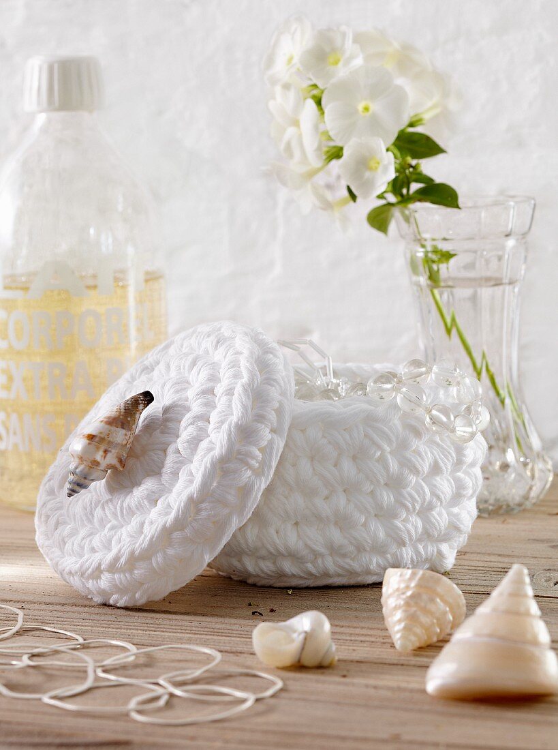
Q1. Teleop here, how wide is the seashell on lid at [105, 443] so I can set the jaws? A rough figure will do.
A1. I'd put it at 19 mm.

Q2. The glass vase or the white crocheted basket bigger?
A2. The glass vase, at its longest.

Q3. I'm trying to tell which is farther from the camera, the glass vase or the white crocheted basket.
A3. The glass vase, I'd say.

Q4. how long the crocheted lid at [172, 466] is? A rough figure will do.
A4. It's about 118 mm long.

